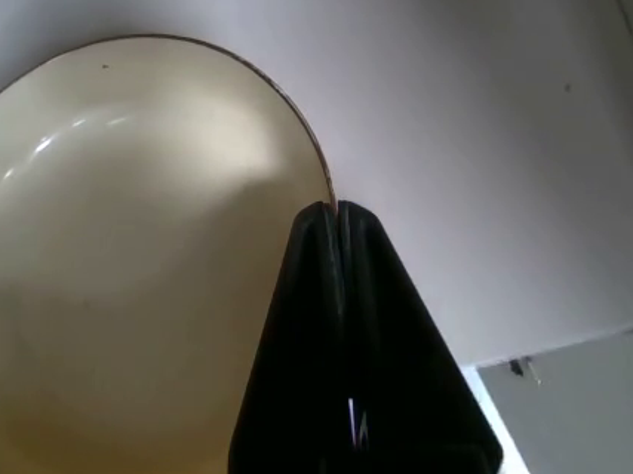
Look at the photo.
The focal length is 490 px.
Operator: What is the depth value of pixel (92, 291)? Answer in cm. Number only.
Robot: 16
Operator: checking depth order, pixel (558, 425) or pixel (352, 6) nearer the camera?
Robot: pixel (352, 6)
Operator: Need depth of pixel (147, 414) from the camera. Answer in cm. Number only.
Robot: 15
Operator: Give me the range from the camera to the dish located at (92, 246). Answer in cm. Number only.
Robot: 16
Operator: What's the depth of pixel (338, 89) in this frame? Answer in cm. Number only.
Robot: 17
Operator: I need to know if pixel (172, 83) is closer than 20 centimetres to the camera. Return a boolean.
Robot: true
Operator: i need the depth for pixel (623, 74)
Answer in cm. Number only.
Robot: 17
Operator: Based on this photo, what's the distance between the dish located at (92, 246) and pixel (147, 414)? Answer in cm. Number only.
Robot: 6
